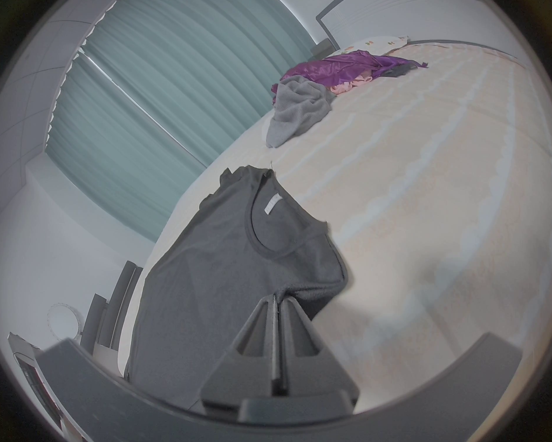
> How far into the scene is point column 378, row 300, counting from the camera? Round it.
0.08 meters
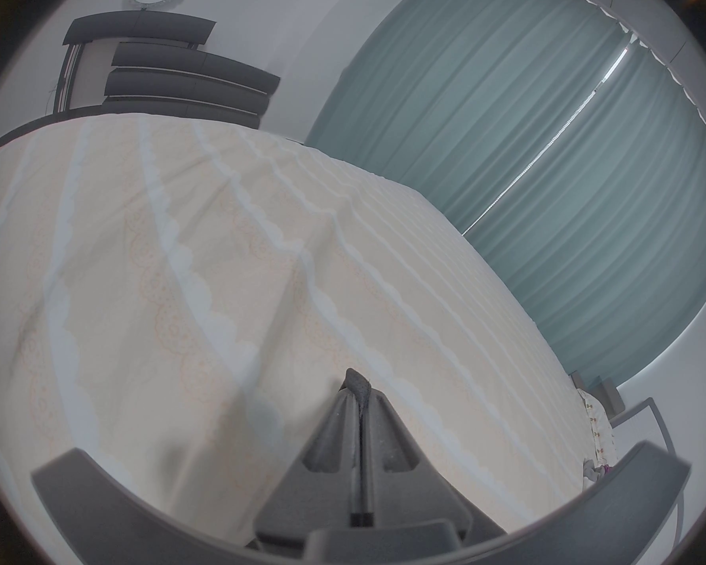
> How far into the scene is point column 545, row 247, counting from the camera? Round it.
0.92 meters
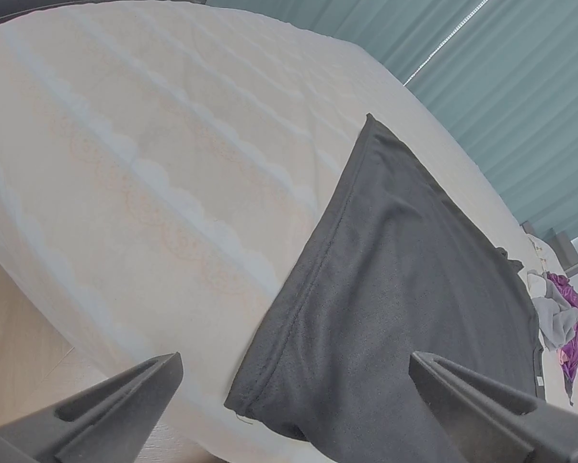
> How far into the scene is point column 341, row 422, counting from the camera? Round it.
0.12 meters
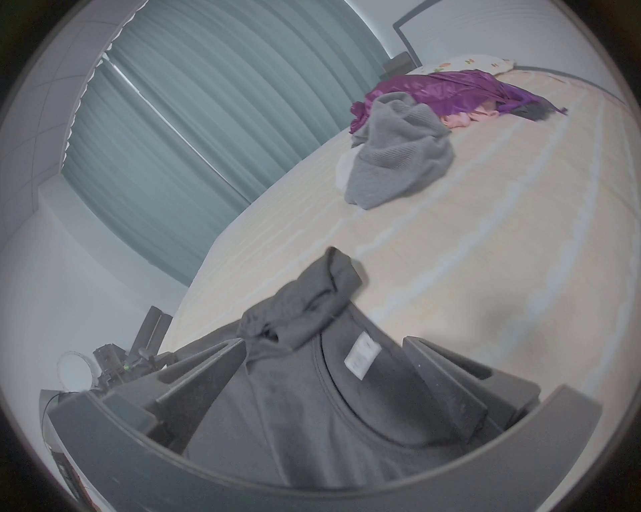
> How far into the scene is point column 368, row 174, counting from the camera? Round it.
0.24 meters
